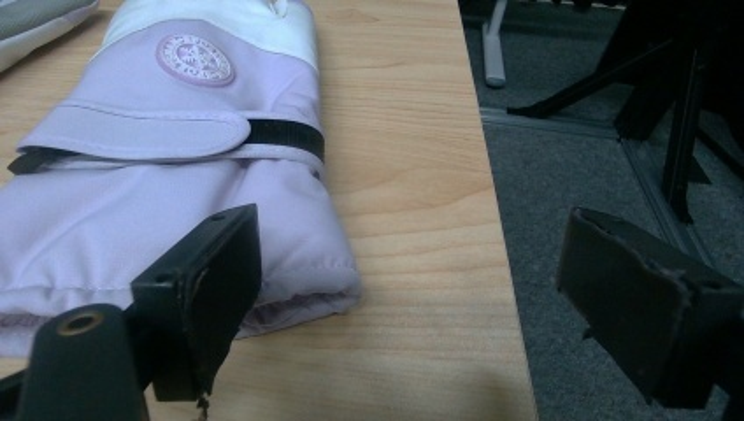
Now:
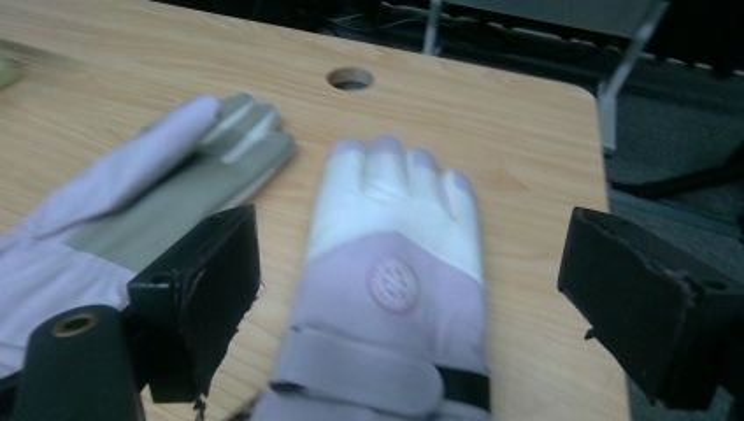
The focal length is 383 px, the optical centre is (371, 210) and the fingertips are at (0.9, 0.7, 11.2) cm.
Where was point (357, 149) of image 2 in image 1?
out of view
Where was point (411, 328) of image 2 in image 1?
[223, 98]
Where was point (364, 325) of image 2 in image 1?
[157, 97]
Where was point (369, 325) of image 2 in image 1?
[163, 95]
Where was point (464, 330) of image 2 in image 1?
[291, 99]
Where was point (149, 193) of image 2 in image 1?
out of view
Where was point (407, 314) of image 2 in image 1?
[218, 88]
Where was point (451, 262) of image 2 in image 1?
[277, 49]
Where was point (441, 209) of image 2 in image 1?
[265, 9]
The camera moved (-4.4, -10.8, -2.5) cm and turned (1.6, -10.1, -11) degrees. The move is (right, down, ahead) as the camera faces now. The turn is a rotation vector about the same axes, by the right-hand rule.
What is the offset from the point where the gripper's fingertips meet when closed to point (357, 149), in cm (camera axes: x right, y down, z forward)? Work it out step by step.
Match in image 1: out of view, so can't triangulate
Depth ~ 27.5 cm
Right of the camera = (x - centre x) * depth / focal length = (357 - 371) * 27.5 / 383 = -1.0 cm
Down from the camera = (y - centre y) * depth / focal length = (149 - 210) * 27.5 / 383 = -4.4 cm
From the fingertips = (right, down, depth) - fingertips = (-1.0, -4.4, 27.5) - (0.9, 0.7, 11.2) = (-1.9, -5.1, 16.3) cm
Between the fingers? no
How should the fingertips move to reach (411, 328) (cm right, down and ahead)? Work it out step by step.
Match in image 1: (223, 98)
Lens distortion: small
Corrected for the turn = (223, 98) rotated by (-1.6, 10.1, 11) degrees = (318, 96)
Shift in y = 96 - 328 = -232 px
Pixels from centre = 96 - 210 = -114 px
Depth = (focal length * move down - pixels from centre * move ahead) / shift = (383 * (-10.8) - (-114) * (-2.5)) / (-232) = (-4136.4 - 285) / (-232) = -4421.4 / (-232) = 19.1 cm
Right of the camera = (x - centre x) * depth / focal length = (411 - 371) * 19.1 / 383 = 2.0 cm
Down from the camera = (y - centre y) * depth / focal length = (328 - 210) * 19.1 / 383 = 5.9 cm
From the fingertips = (right, down, depth) - fingertips = (2.0, 5.9, 19.1) - (0.9, 0.7, 11.2) = (1.1, 5.2, 7.9) cm
Between the fingers? no
